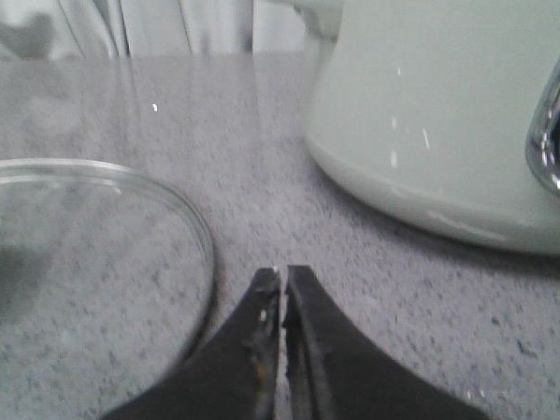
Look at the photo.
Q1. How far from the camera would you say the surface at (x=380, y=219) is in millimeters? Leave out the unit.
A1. 266

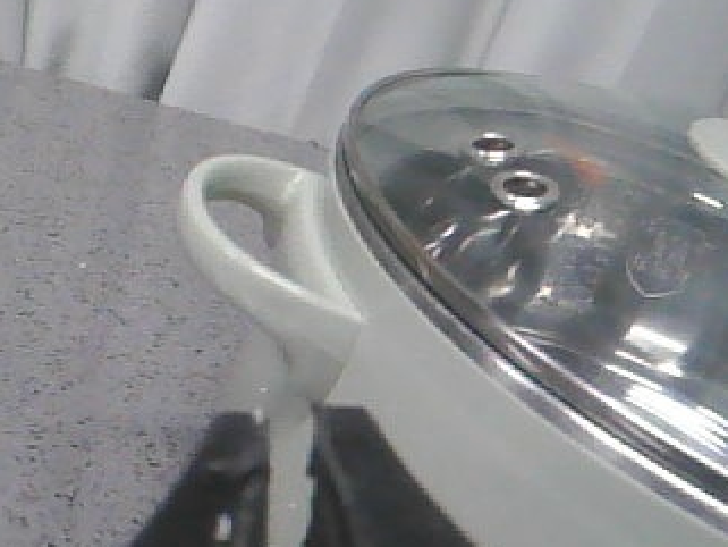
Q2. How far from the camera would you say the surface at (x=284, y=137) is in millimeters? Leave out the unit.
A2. 661

